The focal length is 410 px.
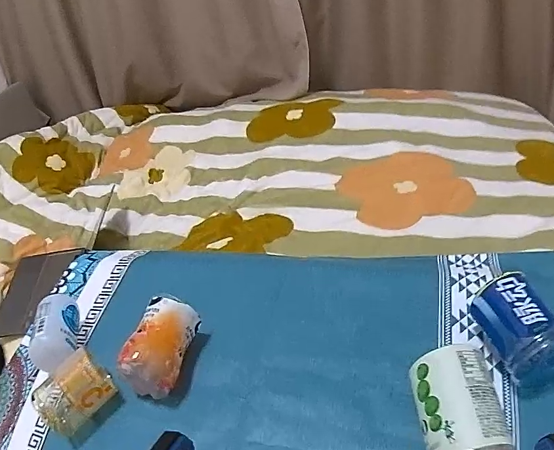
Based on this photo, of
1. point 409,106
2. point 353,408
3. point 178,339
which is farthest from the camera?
point 409,106

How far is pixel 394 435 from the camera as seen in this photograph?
0.909 ft

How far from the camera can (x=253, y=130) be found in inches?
45.91

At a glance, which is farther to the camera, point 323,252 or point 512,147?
point 512,147

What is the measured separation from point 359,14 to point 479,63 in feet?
1.485

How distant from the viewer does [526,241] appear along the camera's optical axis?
629mm

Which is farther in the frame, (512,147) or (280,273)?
(512,147)

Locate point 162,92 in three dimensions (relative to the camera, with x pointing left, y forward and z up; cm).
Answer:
(49.8, 161.8, 57.9)

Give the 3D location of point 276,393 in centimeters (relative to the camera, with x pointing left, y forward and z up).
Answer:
(0.4, 33.3, -14.6)

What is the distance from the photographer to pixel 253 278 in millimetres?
454

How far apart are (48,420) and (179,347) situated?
0.156 metres

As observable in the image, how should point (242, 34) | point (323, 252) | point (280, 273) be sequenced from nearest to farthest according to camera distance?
point (280, 273) < point (323, 252) < point (242, 34)

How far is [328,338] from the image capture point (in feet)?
1.204

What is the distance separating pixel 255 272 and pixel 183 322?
0.385 ft

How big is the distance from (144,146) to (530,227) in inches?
44.42

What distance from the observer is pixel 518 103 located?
113.5 centimetres

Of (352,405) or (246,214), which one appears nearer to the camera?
(352,405)

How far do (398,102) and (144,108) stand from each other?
1021 mm

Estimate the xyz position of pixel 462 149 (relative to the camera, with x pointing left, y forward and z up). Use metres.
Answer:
(-0.439, 0.912, 0.203)

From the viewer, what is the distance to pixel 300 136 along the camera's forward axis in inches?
42.44

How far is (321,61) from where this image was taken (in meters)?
1.397

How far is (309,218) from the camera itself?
81.8 cm

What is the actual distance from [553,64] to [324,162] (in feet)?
3.073
